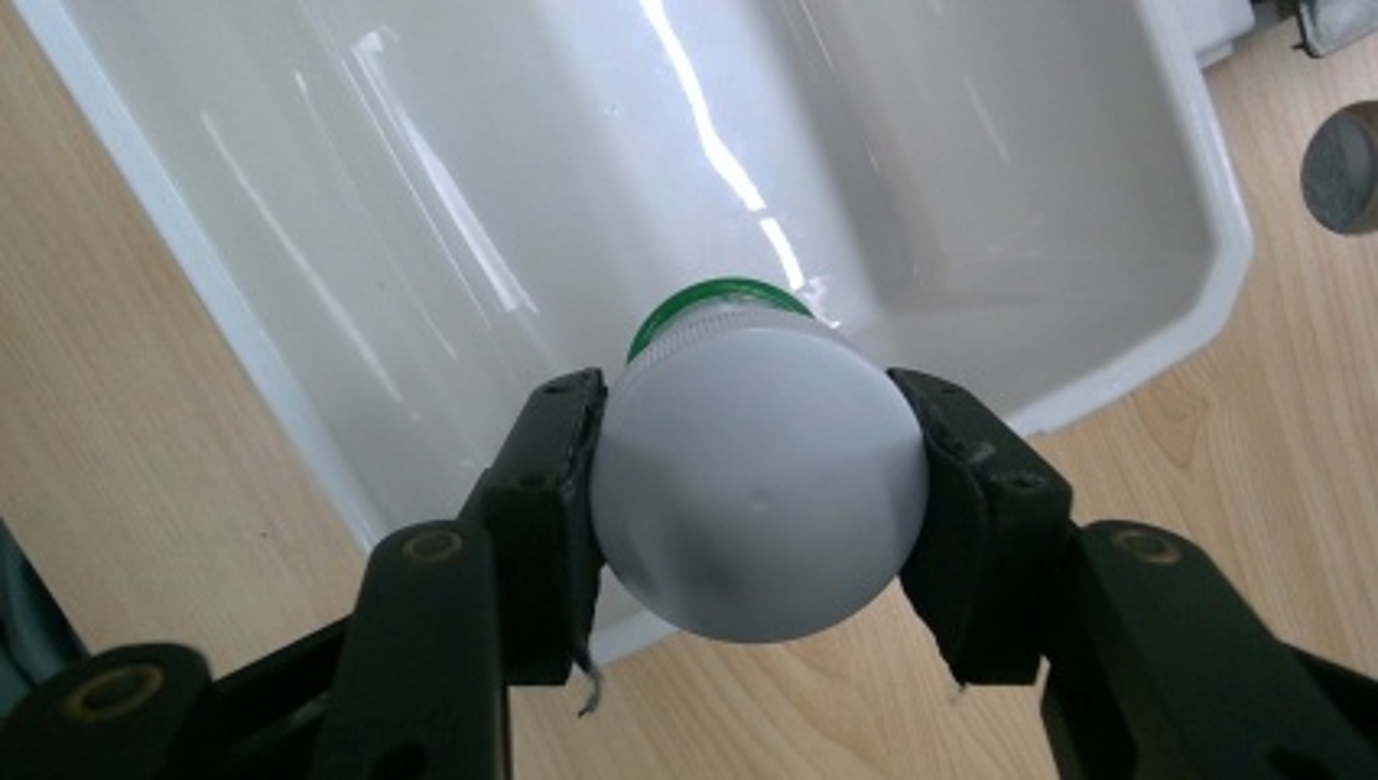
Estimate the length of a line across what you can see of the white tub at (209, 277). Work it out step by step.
Real span ≈ 19.8 cm
Edges: (186, 273), (1246, 273)
Span in pixels = 1246 - 186 = 1060 px
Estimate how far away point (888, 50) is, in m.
0.23
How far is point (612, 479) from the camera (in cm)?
8.5
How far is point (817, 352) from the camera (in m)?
0.08
